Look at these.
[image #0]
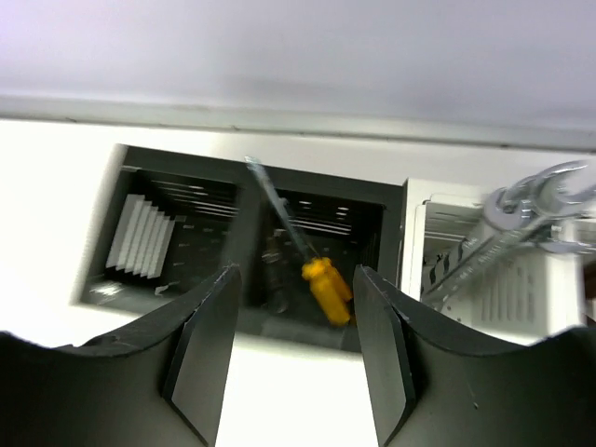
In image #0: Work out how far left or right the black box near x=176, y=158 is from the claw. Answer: Left: 82mm.
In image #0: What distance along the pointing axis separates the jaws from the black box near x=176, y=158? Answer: Roughly 114mm.
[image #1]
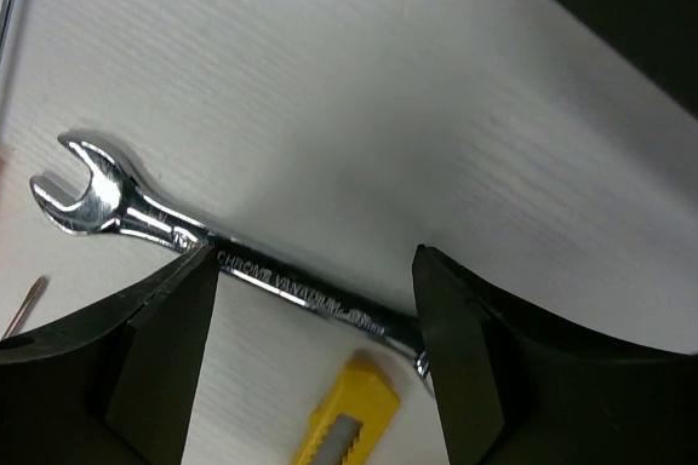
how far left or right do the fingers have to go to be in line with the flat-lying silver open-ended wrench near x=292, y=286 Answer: Left: 6mm.
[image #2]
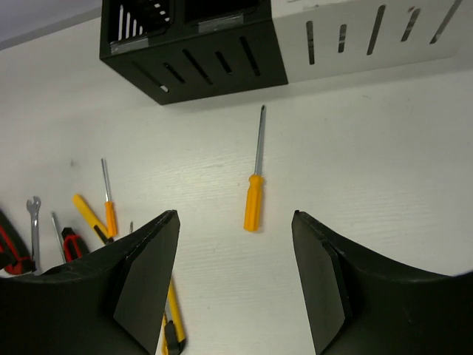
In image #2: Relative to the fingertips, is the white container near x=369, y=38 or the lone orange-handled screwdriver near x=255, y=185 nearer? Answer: The lone orange-handled screwdriver.
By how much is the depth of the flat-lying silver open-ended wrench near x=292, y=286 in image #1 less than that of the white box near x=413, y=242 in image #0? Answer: 79mm.
